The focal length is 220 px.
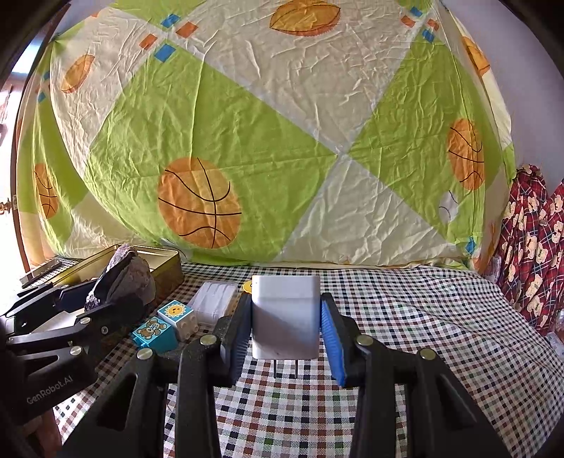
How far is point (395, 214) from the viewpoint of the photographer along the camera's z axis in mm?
351

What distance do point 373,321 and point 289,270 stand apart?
18.5 centimetres

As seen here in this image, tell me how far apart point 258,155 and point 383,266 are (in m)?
0.31

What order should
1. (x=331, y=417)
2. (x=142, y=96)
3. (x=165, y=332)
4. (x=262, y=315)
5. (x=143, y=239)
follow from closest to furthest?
(x=262, y=315)
(x=331, y=417)
(x=165, y=332)
(x=142, y=96)
(x=143, y=239)

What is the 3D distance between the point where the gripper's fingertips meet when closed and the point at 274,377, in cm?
10.3

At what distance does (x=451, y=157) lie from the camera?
1.034 ft

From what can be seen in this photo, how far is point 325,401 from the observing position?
15.0 cm

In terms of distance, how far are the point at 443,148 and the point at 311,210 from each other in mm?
302

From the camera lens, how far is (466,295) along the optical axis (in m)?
0.28

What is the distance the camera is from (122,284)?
0.11m

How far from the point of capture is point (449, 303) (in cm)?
26.8

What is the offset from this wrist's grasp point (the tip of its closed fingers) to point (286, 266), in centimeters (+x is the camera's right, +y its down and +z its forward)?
(0.2, 0.7, 26.7)

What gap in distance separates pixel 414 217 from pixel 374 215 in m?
0.09

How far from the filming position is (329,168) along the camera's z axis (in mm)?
326

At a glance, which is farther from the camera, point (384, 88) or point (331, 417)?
point (384, 88)

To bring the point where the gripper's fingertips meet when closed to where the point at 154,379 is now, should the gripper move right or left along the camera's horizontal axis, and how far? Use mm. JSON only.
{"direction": "left", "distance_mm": 47}

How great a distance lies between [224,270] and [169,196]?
0.17m

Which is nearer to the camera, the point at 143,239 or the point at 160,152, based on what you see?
the point at 160,152

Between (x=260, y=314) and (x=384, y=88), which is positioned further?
(x=384, y=88)

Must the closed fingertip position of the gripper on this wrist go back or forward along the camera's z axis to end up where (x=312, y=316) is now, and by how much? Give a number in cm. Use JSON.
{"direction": "back", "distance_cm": 2.3}

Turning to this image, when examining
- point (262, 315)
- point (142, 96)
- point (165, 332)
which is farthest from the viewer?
point (142, 96)

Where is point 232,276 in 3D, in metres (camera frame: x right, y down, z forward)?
(-0.091, 0.060, 0.372)

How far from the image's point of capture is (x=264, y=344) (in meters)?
0.11

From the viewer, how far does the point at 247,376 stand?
0.18 m

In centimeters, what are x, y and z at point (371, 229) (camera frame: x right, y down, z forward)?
(15.2, -2.3, 35.9)

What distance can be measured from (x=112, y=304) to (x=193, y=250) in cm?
28.3

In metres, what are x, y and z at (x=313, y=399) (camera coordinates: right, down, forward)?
(0.026, 0.139, 0.153)
